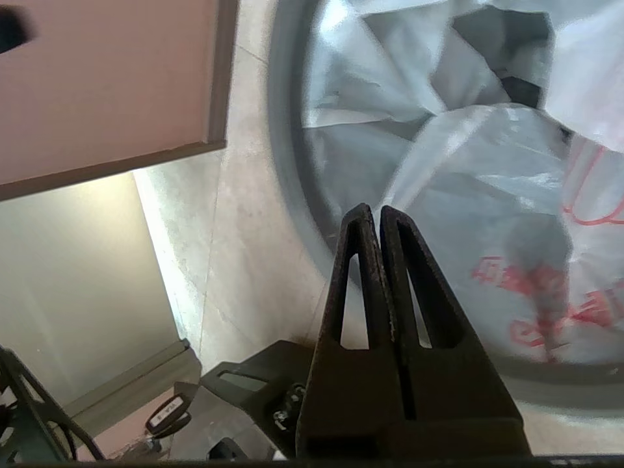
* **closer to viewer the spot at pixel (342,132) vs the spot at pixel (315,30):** the spot at pixel (315,30)
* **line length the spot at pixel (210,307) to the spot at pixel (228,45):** 64.7 cm
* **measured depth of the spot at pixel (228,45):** 68.4 cm
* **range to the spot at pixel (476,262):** 24.1 cm
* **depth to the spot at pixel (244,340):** 102.6 cm
